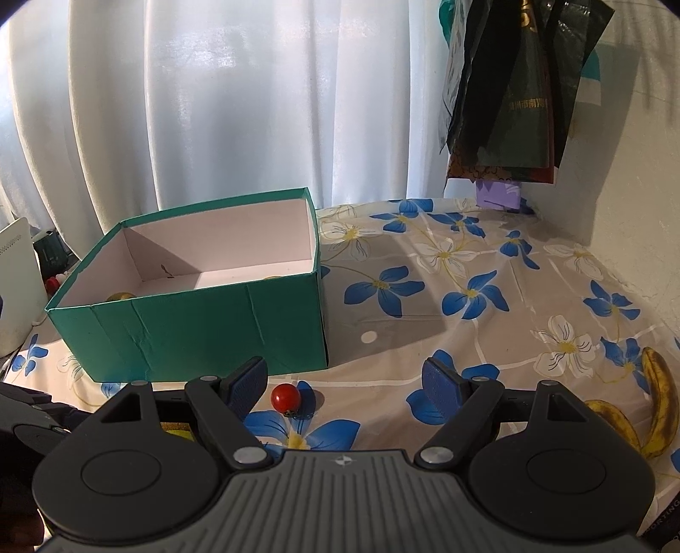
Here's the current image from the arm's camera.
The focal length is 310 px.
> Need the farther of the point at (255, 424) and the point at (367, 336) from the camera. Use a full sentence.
Of the point at (255, 424) and the point at (367, 336), the one sitting further away is the point at (367, 336).
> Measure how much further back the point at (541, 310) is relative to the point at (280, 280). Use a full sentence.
Measured from the camera, the point at (541, 310) sits behind the point at (280, 280) by 109 mm.
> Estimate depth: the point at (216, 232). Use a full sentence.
The z-distance from the camera to the point at (216, 232) is 407 mm.
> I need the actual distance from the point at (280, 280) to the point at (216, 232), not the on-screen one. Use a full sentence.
The point at (280, 280) and the point at (216, 232) sit about 230 mm from each other.
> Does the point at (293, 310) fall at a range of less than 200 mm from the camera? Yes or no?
no
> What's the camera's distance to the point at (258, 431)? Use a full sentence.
The point at (258, 431) lies at roughly 239 mm from the camera.
